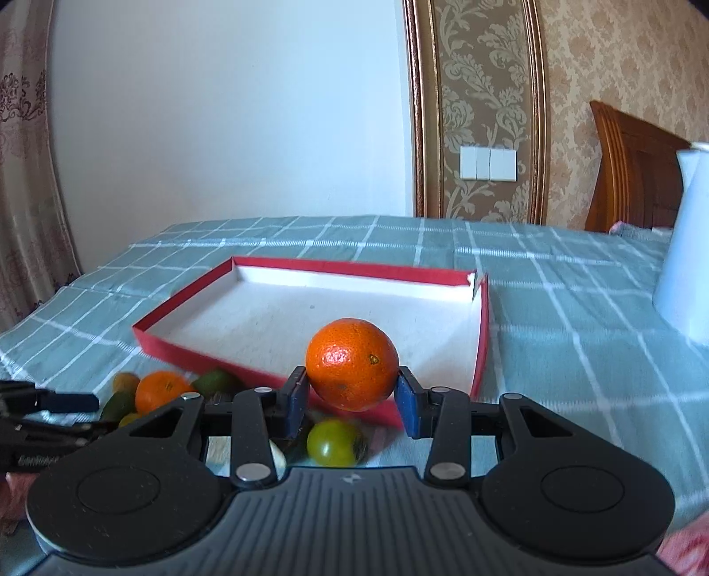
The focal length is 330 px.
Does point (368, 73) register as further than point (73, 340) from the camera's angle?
Yes

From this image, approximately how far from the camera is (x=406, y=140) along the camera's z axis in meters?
0.821

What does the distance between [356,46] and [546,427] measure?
0.972 m

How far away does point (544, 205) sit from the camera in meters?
0.861

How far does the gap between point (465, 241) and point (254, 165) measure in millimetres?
648

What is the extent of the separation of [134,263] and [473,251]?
0.620 metres

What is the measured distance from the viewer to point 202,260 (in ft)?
1.720

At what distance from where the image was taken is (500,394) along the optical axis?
0.230 m

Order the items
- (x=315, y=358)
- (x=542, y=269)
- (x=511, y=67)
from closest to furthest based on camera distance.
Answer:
(x=315, y=358) → (x=542, y=269) → (x=511, y=67)

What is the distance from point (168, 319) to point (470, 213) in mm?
800

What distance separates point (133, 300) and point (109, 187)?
2.522 ft

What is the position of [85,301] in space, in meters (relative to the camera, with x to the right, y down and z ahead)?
(-0.440, 0.009, 0.417)

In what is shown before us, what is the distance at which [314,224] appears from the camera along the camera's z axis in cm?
64.4

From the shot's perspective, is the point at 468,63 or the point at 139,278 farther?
the point at 468,63

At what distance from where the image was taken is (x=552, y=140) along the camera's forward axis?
0.807 m

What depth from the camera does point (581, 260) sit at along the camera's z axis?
43.8 cm

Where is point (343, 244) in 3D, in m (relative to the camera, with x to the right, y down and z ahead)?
(-0.013, -0.082, 0.531)

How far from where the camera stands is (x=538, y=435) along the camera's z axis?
7.2 cm

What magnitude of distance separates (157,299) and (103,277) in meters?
0.223

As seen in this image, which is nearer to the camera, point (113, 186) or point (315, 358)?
point (315, 358)

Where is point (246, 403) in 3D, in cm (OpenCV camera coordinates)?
(-2.9, 3.0, 8.5)

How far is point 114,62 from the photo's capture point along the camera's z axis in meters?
0.663

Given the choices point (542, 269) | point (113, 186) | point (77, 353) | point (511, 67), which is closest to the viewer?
point (77, 353)
